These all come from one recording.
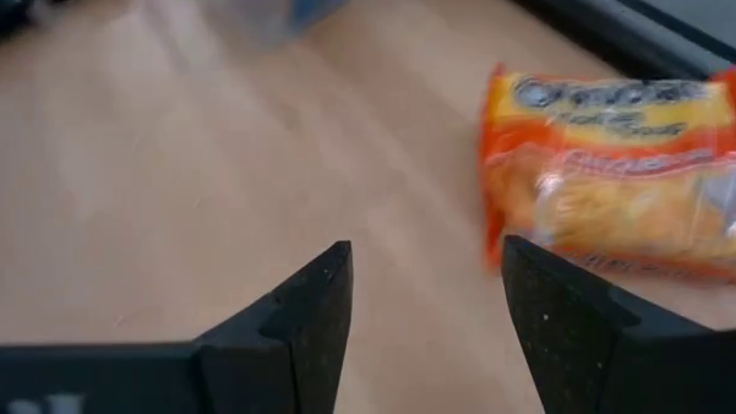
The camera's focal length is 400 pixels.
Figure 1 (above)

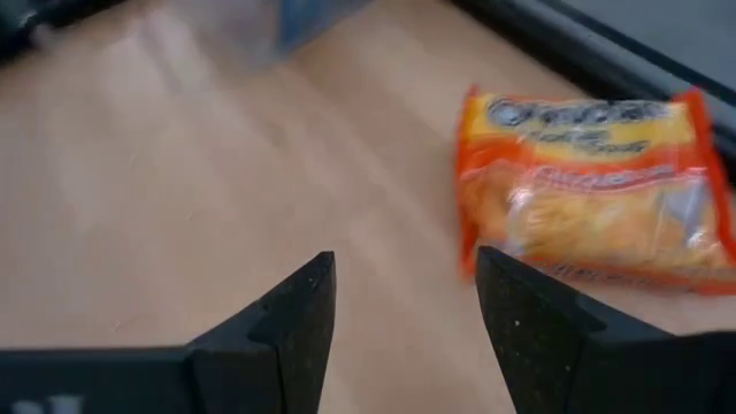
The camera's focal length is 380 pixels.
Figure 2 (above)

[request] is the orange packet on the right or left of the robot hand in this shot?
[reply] right
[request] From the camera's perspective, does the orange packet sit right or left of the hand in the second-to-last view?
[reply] right
